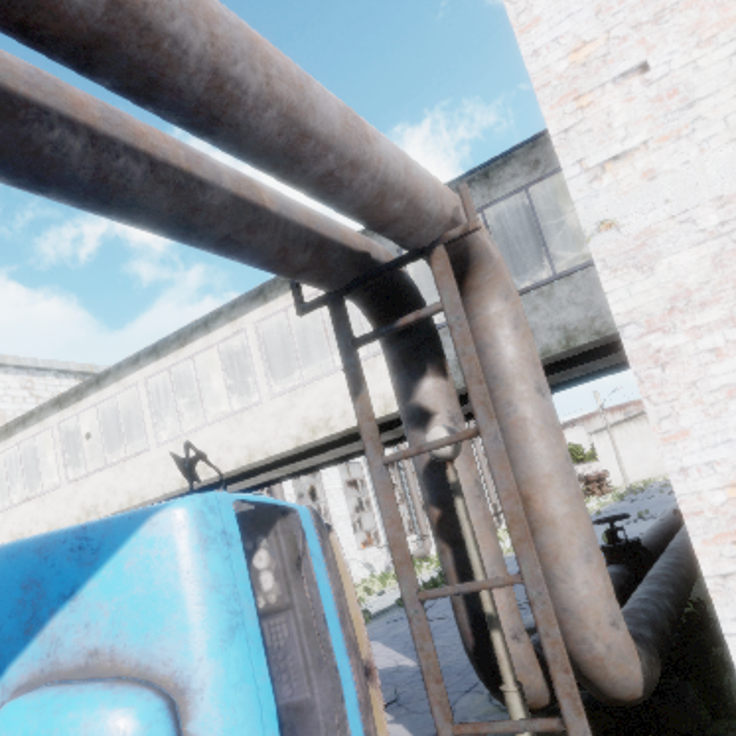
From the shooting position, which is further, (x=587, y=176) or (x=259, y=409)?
(x=259, y=409)

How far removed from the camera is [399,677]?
37.9 feet

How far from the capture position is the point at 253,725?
3609 mm

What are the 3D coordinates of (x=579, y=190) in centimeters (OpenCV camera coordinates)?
(163, -136, 505)

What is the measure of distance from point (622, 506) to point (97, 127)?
48.3m

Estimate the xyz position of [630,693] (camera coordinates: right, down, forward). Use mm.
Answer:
(2175, 2725, 5147)

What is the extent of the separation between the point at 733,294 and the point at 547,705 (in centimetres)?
393

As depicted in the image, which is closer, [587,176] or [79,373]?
[587,176]

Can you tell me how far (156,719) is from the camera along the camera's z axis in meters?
3.37

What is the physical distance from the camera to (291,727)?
451 cm

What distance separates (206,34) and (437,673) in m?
4.39

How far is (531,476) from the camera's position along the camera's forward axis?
209 inches

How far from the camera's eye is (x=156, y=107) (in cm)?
291

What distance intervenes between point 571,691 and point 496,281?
131 inches

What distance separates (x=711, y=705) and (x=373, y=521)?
31725 mm

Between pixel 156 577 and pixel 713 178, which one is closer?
pixel 156 577

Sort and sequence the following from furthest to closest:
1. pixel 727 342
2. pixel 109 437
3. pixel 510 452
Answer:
pixel 109 437
pixel 510 452
pixel 727 342

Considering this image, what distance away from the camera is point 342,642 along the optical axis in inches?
194

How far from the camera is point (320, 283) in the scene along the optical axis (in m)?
5.24

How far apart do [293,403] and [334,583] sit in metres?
6.26

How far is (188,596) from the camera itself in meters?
3.82

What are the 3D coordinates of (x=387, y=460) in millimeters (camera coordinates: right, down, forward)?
(152, 770, 5080)

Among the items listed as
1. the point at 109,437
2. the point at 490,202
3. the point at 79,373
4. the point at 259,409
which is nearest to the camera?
the point at 490,202
